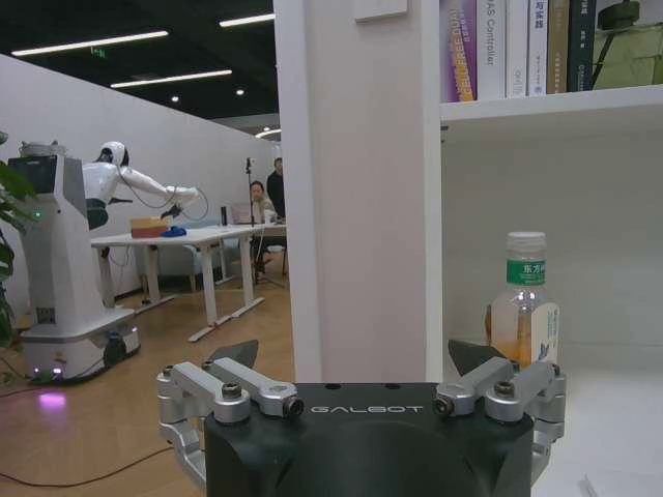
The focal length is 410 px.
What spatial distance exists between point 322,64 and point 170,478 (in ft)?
4.952

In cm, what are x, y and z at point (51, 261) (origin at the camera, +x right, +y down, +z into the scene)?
(-155.6, 4.6, 223.7)

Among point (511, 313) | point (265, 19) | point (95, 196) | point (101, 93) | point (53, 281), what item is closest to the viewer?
point (511, 313)

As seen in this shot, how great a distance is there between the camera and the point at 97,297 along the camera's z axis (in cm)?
245.5

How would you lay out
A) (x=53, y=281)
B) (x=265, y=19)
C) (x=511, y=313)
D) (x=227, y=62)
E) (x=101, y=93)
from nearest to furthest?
1. (x=511, y=313)
2. (x=53, y=281)
3. (x=101, y=93)
4. (x=265, y=19)
5. (x=227, y=62)

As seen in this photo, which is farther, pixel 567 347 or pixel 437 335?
pixel 567 347

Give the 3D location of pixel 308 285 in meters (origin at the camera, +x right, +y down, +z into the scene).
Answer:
(-0.044, 0.058, 0.739)

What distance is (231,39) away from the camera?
252.51 inches

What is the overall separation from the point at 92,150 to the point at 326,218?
14.248 ft

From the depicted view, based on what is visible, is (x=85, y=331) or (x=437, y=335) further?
(x=85, y=331)

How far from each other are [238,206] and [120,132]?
1544 millimetres

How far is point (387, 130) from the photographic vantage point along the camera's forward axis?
67.9cm

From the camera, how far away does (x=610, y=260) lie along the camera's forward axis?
617 mm

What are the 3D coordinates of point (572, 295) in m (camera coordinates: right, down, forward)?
(0.378, 0.067, 0.637)

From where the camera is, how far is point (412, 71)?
657 millimetres

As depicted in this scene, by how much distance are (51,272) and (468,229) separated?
239.4 cm

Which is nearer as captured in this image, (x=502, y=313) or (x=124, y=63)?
(x=502, y=313)

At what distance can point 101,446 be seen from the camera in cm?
169.9

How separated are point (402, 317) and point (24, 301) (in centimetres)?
374.0

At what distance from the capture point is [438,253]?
17.51 inches

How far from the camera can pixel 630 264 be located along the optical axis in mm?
612

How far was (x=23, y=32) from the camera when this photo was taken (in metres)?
6.367

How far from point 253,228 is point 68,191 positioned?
1.777 metres
